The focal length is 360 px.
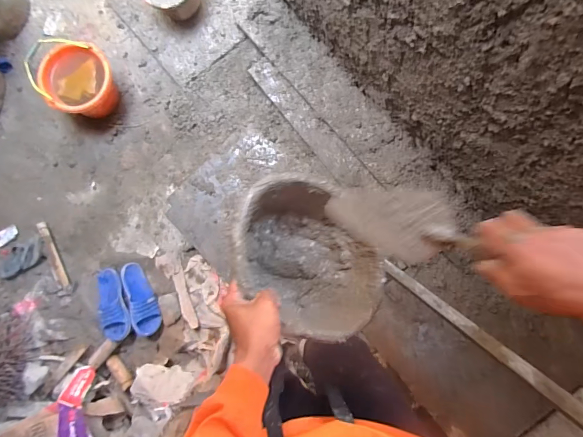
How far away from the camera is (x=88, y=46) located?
4.126 feet

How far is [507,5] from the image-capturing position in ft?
2.08

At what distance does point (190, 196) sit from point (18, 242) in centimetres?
75.7

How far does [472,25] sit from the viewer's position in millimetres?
721

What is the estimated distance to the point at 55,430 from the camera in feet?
3.70

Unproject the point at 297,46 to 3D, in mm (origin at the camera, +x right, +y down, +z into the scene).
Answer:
(17, -636, 1328)

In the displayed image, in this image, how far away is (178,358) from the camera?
1.32 metres

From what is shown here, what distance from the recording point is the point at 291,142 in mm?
1358

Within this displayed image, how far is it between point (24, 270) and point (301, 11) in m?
1.46

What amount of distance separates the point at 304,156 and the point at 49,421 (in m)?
1.28

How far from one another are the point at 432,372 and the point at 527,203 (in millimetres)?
601

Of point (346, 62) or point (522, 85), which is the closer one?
point (522, 85)

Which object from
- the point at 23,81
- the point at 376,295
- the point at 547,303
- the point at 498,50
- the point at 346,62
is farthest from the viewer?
the point at 23,81

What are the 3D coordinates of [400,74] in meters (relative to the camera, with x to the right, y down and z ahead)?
(0.300, -0.404, 1.032)

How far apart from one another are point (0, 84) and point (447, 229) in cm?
181.3

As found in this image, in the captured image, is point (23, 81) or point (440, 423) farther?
point (23, 81)

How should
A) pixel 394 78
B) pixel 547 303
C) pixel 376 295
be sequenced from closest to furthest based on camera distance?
pixel 547 303 → pixel 376 295 → pixel 394 78

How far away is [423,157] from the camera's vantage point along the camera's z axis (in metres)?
1.28

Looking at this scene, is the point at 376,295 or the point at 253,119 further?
the point at 253,119

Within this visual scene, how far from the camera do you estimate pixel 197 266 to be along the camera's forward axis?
1365 mm

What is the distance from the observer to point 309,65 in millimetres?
1324

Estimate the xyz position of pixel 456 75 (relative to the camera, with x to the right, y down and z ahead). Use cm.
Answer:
(37.1, -32.6, 84.9)

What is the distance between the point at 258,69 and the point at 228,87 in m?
0.14
